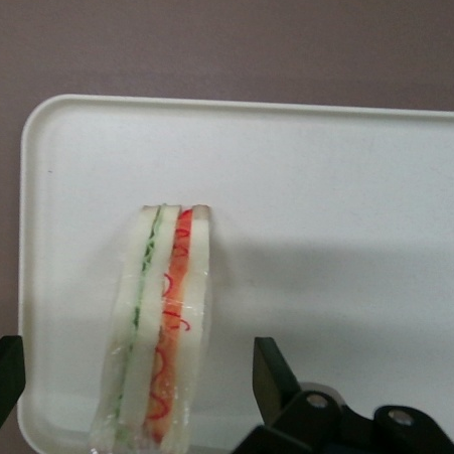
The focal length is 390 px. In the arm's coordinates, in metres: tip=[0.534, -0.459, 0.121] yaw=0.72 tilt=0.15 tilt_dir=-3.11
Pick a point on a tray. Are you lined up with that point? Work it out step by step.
Tray: pixel (350, 247)
Spot straight below the gripper: (158, 307)
Error right in the image ≈ 0.121 m
Error up in the image ≈ 0.024 m
Image right, in the arm's axes = (cos(yaw), sin(yaw)) = (cos(0.72), sin(0.72)) = (0.752, 0.659)
Image up, in the arm's axes = (-sin(yaw), cos(yaw)) = (-0.659, 0.752)
Move = error right * image right + error up * image up = 0.121 * (0.752, 0.659) + 0.024 * (-0.659, 0.752) = (0.075, 0.098) m
Target = tip + move = (0.534, -0.459) + (0.075, 0.098) = (0.609, -0.361) m
Distance to move = sqrt(0.075^2 + 0.098^2) = 0.123 m
Lined up (within 0.02 m)? 0.123 >= 0.02, so no
